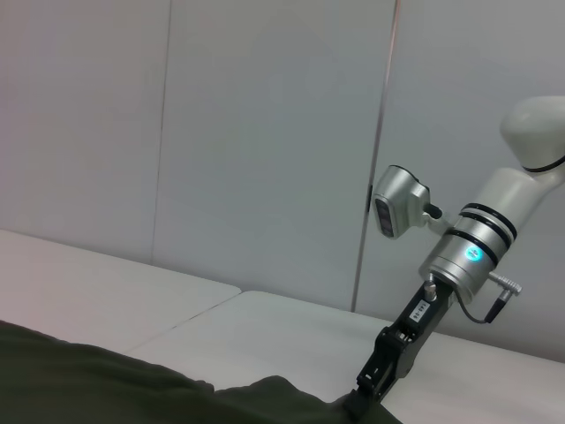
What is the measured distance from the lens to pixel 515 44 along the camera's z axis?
658mm

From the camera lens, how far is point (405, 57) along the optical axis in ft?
2.32

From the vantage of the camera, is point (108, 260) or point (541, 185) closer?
point (541, 185)

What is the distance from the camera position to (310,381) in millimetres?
550

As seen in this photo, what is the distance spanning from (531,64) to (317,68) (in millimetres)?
270

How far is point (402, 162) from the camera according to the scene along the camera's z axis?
725 millimetres

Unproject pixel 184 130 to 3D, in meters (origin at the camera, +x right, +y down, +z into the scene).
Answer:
(-0.145, -0.134, 0.852)

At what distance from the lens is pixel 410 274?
740 mm

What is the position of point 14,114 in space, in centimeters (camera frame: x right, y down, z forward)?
(-47.2, -18.1, 98.0)

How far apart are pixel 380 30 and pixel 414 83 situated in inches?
3.35

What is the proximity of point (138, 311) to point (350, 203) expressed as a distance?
32.2 centimetres

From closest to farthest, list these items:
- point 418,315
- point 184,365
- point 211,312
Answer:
1. point 418,315
2. point 184,365
3. point 211,312

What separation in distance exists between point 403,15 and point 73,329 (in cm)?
56.1

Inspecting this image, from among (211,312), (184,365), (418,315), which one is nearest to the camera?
(418,315)

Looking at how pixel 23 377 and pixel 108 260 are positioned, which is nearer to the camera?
pixel 23 377

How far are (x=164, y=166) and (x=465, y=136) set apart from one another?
461 millimetres

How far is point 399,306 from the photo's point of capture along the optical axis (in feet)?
2.46

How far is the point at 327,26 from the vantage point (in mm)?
744

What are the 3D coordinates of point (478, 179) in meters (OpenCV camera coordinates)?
(0.258, -0.045, 0.692)

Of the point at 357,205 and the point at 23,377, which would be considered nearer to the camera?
the point at 23,377

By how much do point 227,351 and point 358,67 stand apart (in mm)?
412

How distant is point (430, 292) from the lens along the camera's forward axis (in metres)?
0.47

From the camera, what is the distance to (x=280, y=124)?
787 millimetres
